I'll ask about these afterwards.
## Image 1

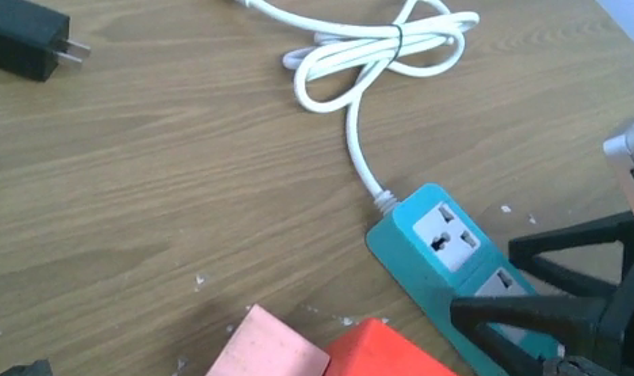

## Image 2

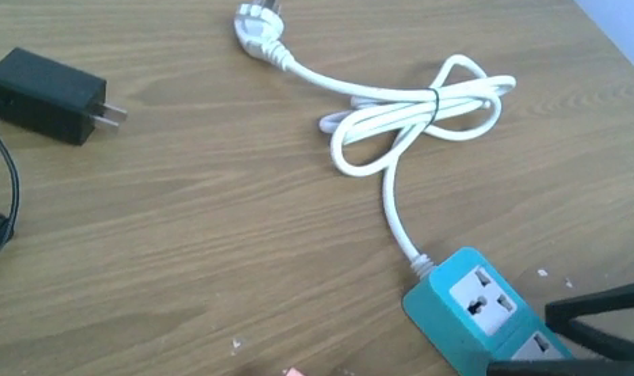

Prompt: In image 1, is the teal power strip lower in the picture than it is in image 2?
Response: No.

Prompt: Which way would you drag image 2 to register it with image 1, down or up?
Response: Up.

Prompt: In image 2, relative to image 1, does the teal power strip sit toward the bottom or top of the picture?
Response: Bottom.

